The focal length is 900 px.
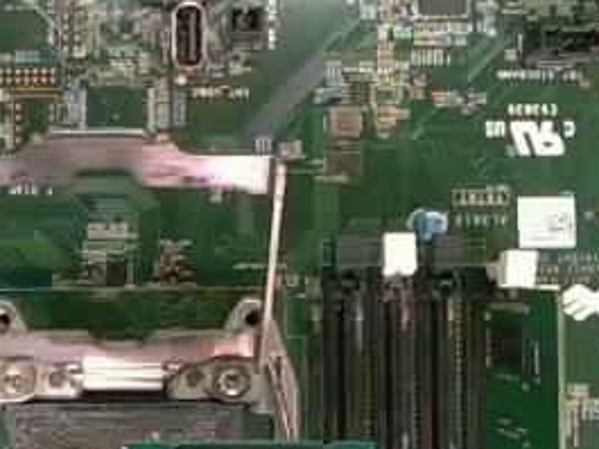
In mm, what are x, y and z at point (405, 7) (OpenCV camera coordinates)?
(24, -49, 207)

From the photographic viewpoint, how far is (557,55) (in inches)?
7.97

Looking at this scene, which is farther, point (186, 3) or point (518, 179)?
point (518, 179)

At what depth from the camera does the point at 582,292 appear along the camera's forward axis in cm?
20.9

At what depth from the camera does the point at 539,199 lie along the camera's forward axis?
0.685ft

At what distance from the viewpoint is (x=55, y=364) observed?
0.620 feet

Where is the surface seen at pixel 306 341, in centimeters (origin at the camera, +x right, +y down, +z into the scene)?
(0.1, 2.6, 20.1)

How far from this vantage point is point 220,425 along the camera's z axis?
0.637 feet

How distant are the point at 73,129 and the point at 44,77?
1.4 centimetres

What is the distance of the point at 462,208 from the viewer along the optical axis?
0.207 meters

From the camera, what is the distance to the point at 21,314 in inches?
7.60

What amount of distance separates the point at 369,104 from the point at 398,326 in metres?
0.050

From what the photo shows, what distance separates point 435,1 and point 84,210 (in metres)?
0.092

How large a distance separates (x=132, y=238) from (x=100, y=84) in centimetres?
3.5

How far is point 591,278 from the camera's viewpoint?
0.688 feet

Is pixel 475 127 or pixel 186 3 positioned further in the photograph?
pixel 475 127

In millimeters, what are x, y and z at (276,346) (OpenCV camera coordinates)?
(-5, 27, 199)

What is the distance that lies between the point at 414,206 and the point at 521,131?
0.097 ft

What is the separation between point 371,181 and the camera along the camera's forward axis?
204mm

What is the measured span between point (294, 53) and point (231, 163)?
0.029 metres
